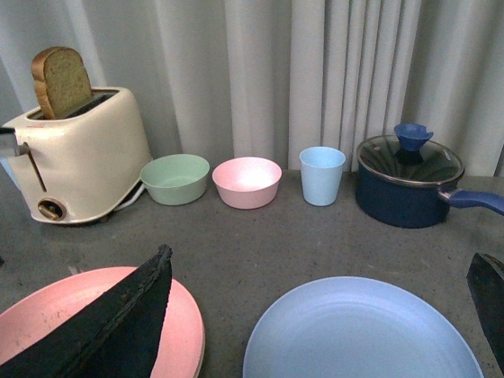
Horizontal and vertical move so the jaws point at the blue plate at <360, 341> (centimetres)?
right by 6.8 / down by 26.7

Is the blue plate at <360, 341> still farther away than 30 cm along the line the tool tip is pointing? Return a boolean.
False

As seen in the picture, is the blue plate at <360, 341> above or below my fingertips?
Below

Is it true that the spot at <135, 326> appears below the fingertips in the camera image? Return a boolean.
True

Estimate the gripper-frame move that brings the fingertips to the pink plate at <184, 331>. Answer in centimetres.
left by 11.5 / down by 24.8 / forward by 16.6

